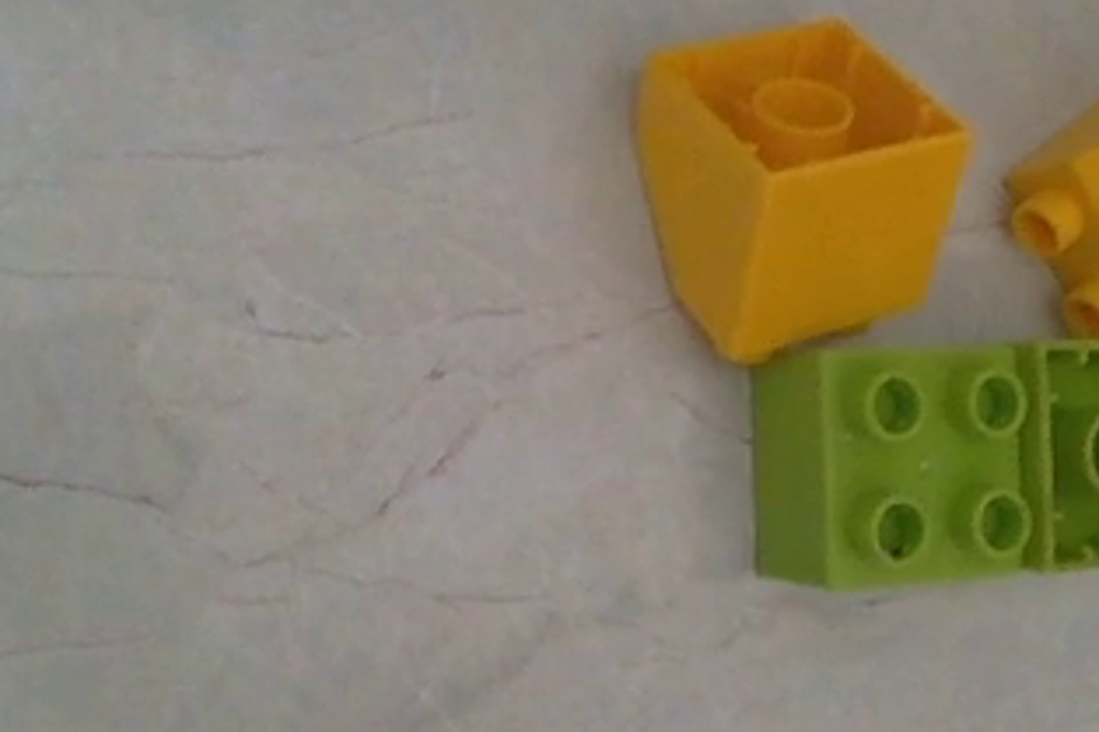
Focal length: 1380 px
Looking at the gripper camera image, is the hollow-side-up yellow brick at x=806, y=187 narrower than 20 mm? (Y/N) N
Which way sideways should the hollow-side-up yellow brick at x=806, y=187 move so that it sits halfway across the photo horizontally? left
